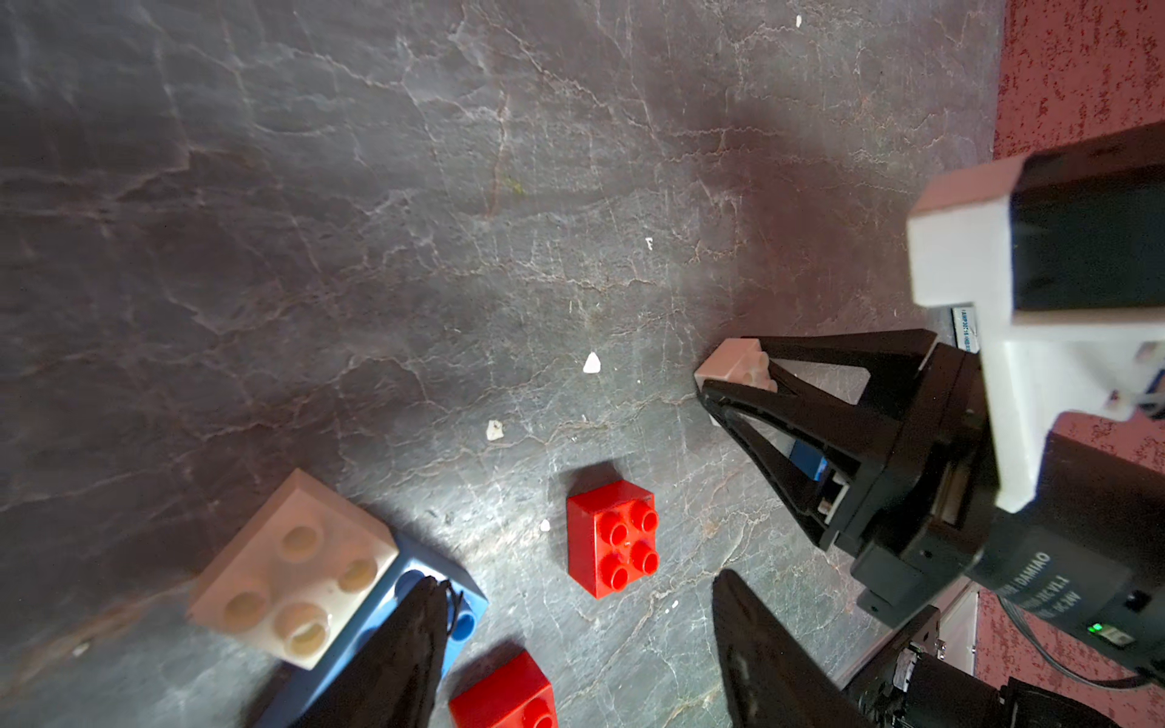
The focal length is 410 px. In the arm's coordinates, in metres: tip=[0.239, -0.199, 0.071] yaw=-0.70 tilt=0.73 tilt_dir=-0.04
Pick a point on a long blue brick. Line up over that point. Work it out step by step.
Long blue brick: pixel (470, 609)
Where the gripper would land: (477, 506)
Offset right in the picture: about -0.010 m
Offset up in the picture: about -0.022 m
Picture right, in the arm's axes = (cos(yaw), sin(yaw)) = (cos(-0.70), sin(-0.70)) = (0.765, -0.644)
Picture up, in the arm's axes = (-sin(yaw), cos(yaw)) = (0.644, 0.765)
Move = offset right * picture right + offset up * picture up = -0.010 * (0.765, -0.644) + (-0.022) * (0.644, 0.765) = (-0.022, -0.010) m
Target = tip + move = (0.239, -0.199) + (-0.022, -0.010) = (0.217, -0.209) m
Length of the move = sqrt((-0.022)^2 + (-0.010)^2) = 0.024 m
Lined up already (within 0.02 m)? 0.024 >= 0.02, so no
